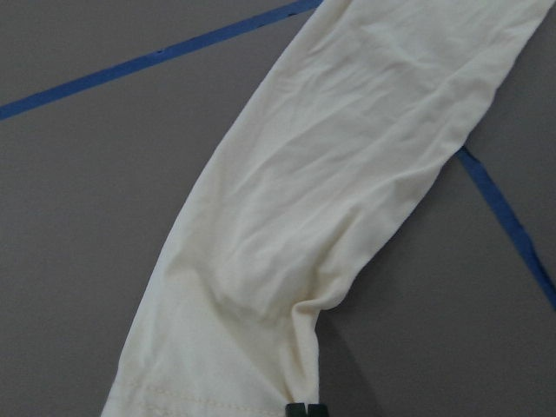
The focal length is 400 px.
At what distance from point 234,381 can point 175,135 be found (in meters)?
0.141

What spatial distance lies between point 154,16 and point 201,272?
0.590 ft

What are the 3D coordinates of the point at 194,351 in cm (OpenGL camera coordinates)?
(-3.8, -6.4, -18.4)

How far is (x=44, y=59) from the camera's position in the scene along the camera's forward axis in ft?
0.847

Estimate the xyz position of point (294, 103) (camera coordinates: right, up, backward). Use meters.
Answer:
(0.009, 0.064, -0.243)

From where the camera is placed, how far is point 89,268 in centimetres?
21.2

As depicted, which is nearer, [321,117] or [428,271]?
[428,271]

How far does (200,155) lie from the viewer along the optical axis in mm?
235

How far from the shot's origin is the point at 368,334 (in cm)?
20.1

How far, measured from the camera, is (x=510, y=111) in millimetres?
243

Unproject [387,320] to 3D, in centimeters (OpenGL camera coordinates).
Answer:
(5.4, -5.5, -20.3)

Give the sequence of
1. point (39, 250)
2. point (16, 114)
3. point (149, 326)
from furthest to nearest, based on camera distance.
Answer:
point (16, 114) → point (39, 250) → point (149, 326)

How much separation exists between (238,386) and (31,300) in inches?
4.63

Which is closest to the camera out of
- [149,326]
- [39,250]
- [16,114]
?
[149,326]

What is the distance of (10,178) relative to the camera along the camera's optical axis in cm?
23.0

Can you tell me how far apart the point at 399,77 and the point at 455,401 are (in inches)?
7.17

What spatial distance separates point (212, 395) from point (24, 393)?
94 mm

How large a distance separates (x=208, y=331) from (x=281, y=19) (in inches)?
8.01

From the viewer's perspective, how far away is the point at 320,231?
21.1 centimetres

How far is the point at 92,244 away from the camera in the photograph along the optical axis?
0.217 metres

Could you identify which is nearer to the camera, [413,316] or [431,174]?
[413,316]

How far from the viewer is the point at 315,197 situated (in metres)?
0.223
